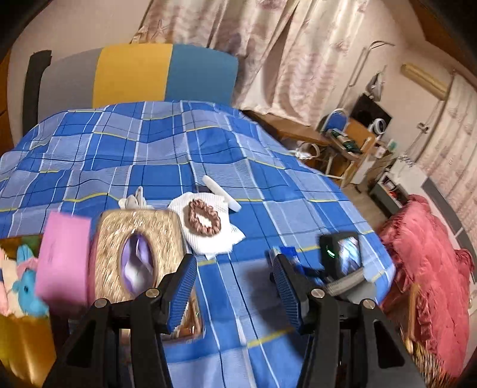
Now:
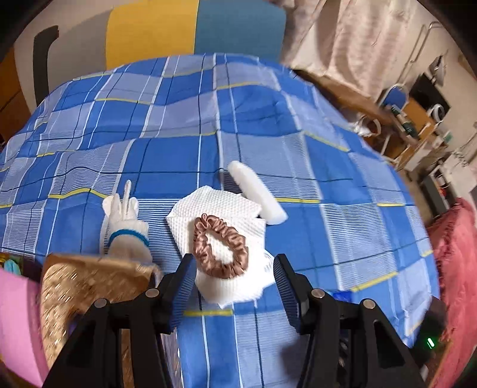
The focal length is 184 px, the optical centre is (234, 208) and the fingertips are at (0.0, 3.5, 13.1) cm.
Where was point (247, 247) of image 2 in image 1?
[219, 217]
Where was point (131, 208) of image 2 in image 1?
[144, 203]
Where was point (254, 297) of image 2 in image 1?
[228, 250]
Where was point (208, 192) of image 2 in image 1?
[191, 194]
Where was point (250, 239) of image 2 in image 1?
[220, 214]
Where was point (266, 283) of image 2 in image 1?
[234, 241]
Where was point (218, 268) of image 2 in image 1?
[204, 229]
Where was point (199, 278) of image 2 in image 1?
[193, 239]
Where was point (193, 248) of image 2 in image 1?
[187, 220]
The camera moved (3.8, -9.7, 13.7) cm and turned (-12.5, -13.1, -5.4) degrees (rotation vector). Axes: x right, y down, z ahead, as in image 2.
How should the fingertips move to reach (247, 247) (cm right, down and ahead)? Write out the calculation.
Same point in image 1: (219, 217)
Lens distortion: small
Without the rotation = (219, 217) rotated by (12.5, 13.1, 5.4) degrees = (263, 177)
Shift in y = 177 - 247 = -70 px
Pixels from centre = 177 - 208 = -31 px
Depth = (focal length * move down - pixels from centre * move ahead) / shift = (184 * (-9.7) - (-31) * 13.7) / (-70) = (-1784.8 - (-424.7)) / (-70) = -1360.1 / (-70) = 19.4 cm
Right of the camera = (x - centre x) * depth / focal length = (247 - 234) * 19.4 / 184 = 1.4 cm
Down from the camera = (y - centre y) * depth / focal length = (247 - 208) * 19.4 / 184 = 4.1 cm
From the fingertips = (right, down, depth) - fingertips = (1.4, 4.1, 19.4) - (0.0, 3.5, 13.1) = (1.4, 0.6, 6.3) cm
Would the fingertips close on that exact spot? no
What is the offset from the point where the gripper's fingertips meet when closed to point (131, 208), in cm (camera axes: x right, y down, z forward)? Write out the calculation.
Same point in image 1: (144, 203)
Lens distortion: large, but it mostly cancels out here
Without the rotation = (144, 203) rotated by (12.5, 13.1, 5.4) degrees = (192, 158)
Shift in x = 192 - 131 = 61 px
Pixels from centre = 192 - 234 = -42 px
Depth = (focal length * move right - pixels from centre * move ahead) / shift = (184 * 3.8 - (-42) * 13.7) / 61 = (699.2 - (-575.4)) / 61 = 1274.6 / 61 = 20.9 cm
Right of the camera ≈ -13.1 cm
Down from the camera ≈ 0.0 cm
From the fingertips = (right, down, depth) - fingertips = (-13.1, 0.0, 20.9) - (0.0, 3.5, 13.1) = (-13.1, -3.5, 7.8) cm
Would the fingertips close on that exact spot? no
